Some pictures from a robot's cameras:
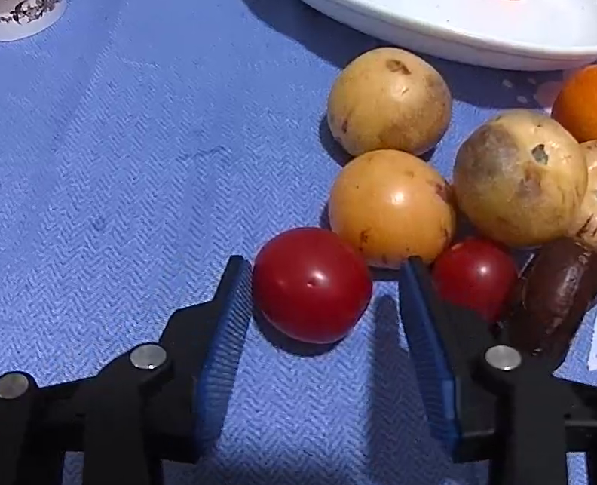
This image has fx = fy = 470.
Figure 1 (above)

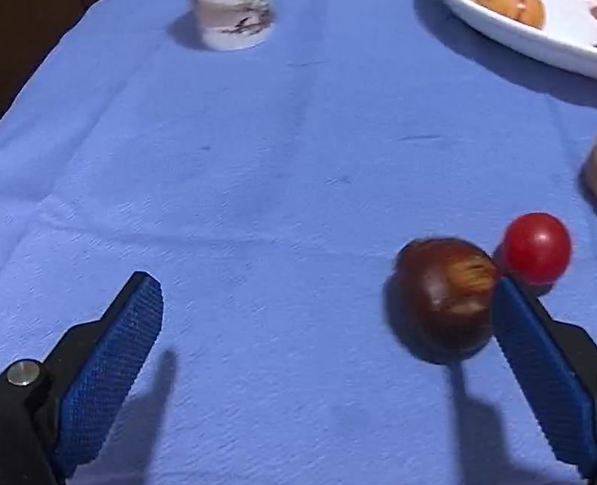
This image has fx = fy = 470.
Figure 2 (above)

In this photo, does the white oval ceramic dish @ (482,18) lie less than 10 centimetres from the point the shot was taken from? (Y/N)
N

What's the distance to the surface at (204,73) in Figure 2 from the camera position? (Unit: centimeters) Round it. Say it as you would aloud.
twenty-seven centimetres

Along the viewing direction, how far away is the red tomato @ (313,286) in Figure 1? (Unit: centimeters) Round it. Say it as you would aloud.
eleven centimetres

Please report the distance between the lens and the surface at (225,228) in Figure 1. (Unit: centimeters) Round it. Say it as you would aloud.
fifteen centimetres

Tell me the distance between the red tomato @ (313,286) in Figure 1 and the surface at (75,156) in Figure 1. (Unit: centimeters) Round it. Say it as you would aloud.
eleven centimetres

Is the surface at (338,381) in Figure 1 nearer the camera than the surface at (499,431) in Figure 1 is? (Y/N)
N

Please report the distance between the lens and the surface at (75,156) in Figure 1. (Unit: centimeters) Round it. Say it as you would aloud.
sixteen centimetres

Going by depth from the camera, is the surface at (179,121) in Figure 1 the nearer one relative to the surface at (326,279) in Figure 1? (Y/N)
N

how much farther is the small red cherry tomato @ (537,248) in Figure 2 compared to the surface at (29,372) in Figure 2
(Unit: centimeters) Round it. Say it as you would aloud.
seven centimetres

